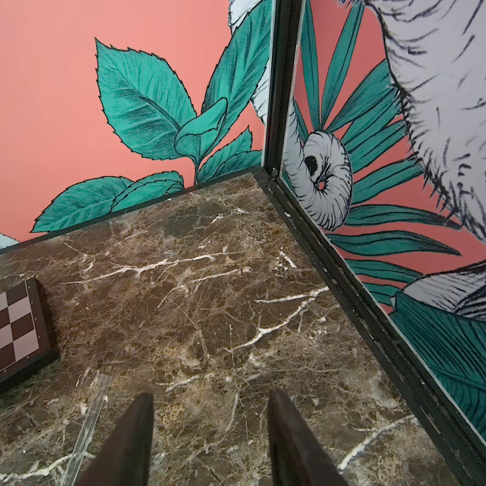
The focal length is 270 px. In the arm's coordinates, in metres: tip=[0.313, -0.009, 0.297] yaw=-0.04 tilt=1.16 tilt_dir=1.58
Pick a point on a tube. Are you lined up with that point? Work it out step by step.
Tube: pixel (91, 416)
Where the gripper would land if lowered straight down: (235, 467)
Gap right in the image ≈ -0.190 m
Gap up in the image ≈ 0.050 m
Image right, in the arm's axes = (cos(yaw), sin(yaw)) = (cos(-0.04), sin(-0.04)) = (0.999, -0.040)
Image up, in the arm's axes = (-sin(yaw), cos(yaw)) = (0.040, 0.999)
Move = gap right × image right + gap up × image up = -0.190 × (0.999, -0.040) + 0.050 × (0.040, 0.999) = (-0.188, 0.058) m
New position = tip + move = (0.313, -0.009) + (-0.188, 0.058) = (0.125, 0.049) m
Length of the move = √((-0.188)² + 0.058²) = 0.197 m
Lined up (within 0.02 m)? 0.197 ≥ 0.02, so no
